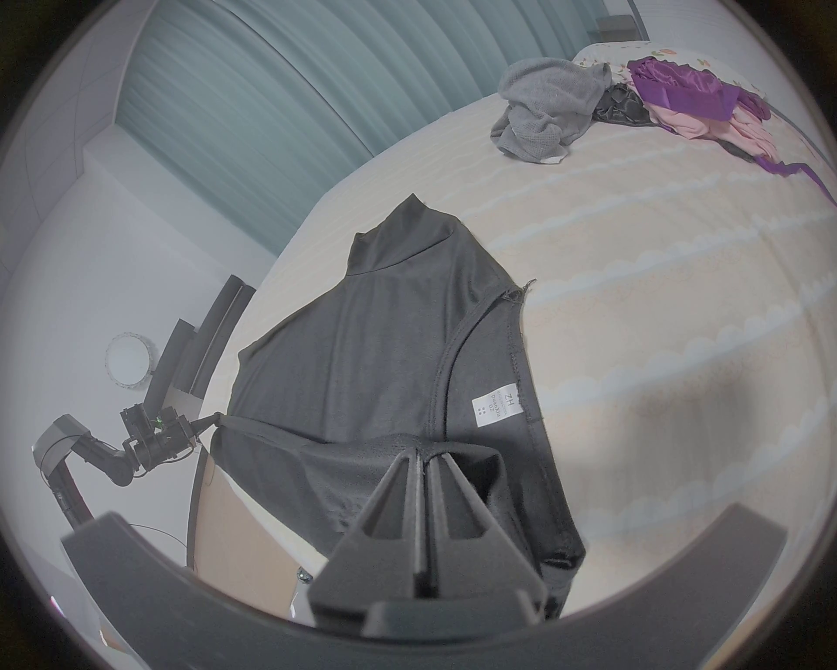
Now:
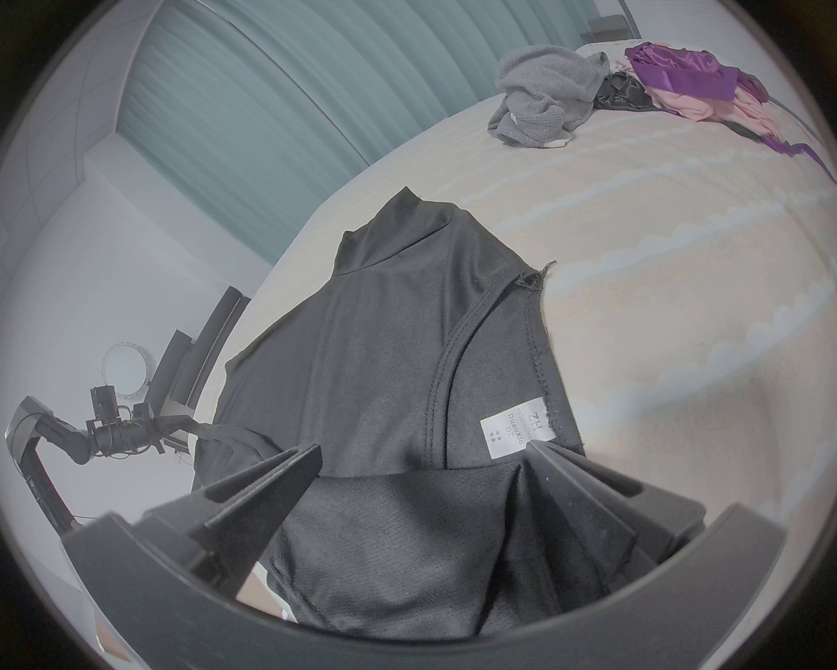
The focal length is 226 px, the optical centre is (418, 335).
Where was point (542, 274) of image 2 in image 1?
[523, 290]
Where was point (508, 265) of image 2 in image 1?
[498, 281]
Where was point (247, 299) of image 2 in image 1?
[252, 288]
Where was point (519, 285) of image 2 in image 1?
[505, 299]
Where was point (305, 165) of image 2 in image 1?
[308, 155]
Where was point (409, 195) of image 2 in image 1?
[415, 202]
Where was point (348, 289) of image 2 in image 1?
[362, 289]
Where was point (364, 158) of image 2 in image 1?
[367, 148]
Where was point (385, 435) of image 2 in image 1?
[400, 411]
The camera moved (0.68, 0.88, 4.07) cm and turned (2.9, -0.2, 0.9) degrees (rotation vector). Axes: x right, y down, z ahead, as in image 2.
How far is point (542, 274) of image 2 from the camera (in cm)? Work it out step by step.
In image 1: (523, 290)
Lens distortion: too large to triangulate
Depth ≈ 12.1 cm
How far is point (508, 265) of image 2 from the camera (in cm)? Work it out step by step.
In image 1: (498, 281)
Lens distortion: small
Corrected for the turn = (498, 281) rotated by (-2.9, 0.2, -0.9) degrees = (497, 292)
Disparity in y = 292 - 265 = 27 px
Pixels from centre = 292 - 335 = -43 px
Depth = (focal length * move down - pixels from centre * move ahead) / disparity = (226 * 0.88 - (-43) * 4.07) / 27 = (198.88 - (-175.01)) / 27 = 373.89 / 27 = 13.8 cm
